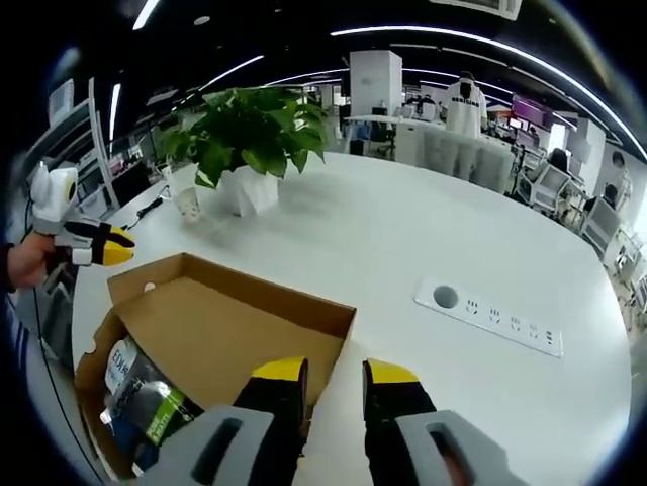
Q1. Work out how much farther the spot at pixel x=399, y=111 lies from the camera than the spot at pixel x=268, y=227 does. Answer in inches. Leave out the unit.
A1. 124.3

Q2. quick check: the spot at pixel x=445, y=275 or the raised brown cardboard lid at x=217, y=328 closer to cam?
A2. raised brown cardboard lid at x=217, y=328

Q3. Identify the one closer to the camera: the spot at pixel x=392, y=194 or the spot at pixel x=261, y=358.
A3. spot at pixel x=261, y=358

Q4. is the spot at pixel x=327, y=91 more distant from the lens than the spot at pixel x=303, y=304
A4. Yes

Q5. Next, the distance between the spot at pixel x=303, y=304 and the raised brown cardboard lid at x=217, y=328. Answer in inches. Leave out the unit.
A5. 4.1

